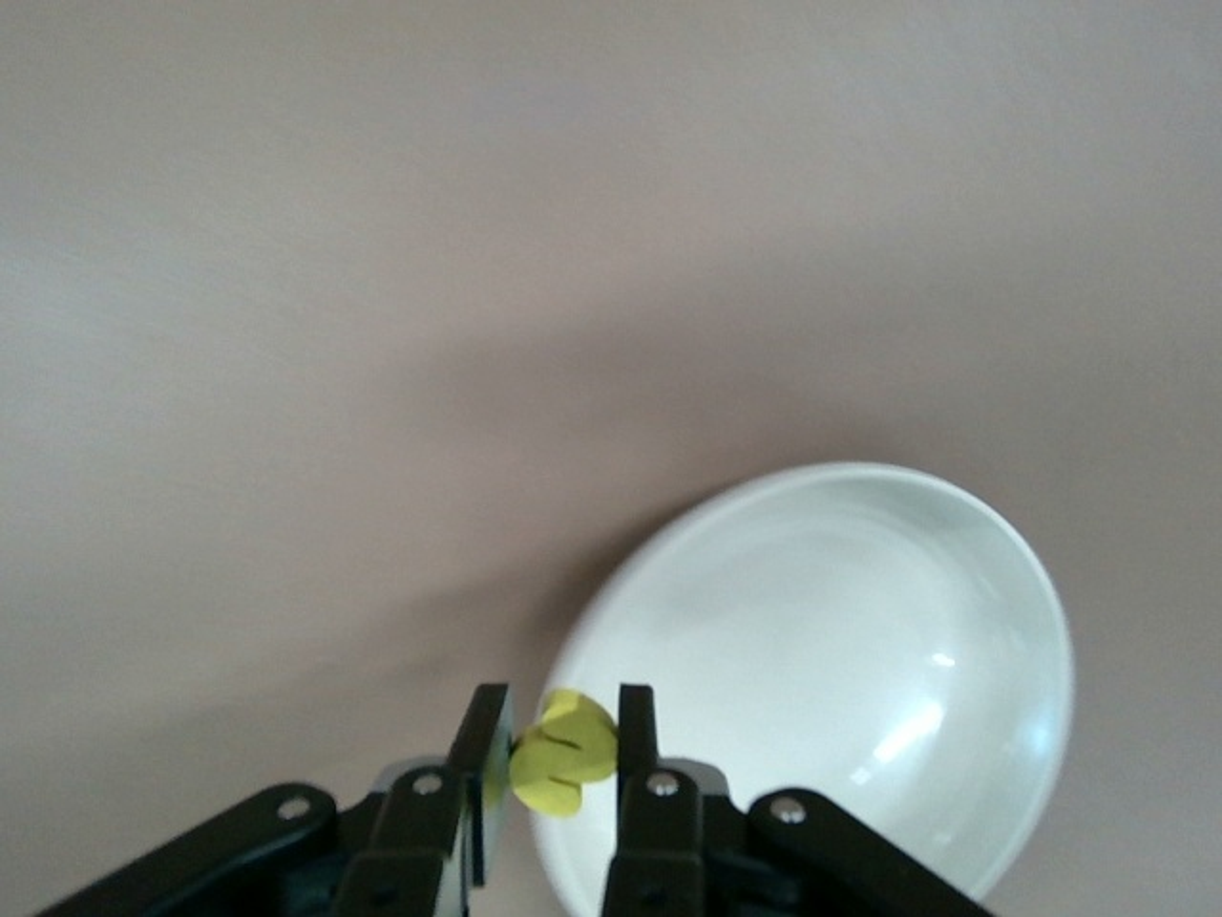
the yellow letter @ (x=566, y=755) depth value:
15.8 centimetres.
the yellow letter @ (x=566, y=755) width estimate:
2.0 centimetres.
